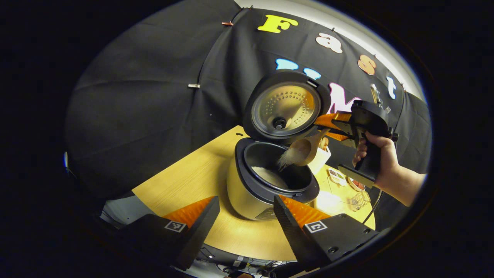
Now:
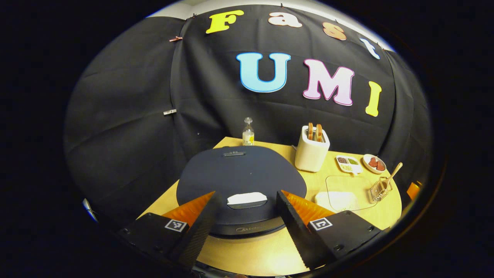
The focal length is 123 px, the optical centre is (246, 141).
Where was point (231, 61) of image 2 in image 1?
[270, 61]
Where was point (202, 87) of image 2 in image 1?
[233, 74]
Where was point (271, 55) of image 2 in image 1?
[305, 69]
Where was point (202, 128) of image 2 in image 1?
[217, 111]
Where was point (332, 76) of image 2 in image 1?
[346, 103]
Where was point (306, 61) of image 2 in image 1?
[331, 84]
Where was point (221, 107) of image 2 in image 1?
[244, 98]
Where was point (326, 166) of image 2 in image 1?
[320, 173]
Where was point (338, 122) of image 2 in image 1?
[336, 141]
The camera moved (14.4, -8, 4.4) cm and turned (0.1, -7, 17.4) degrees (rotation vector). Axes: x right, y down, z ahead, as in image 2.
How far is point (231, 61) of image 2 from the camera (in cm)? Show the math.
Same point in image 1: (270, 61)
Lens distortion: too large to triangulate
Depth ≈ 61.6 cm
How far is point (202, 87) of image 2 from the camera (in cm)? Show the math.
Same point in image 1: (233, 74)
Lens distortion: too large to triangulate
Depth ≈ 71.4 cm
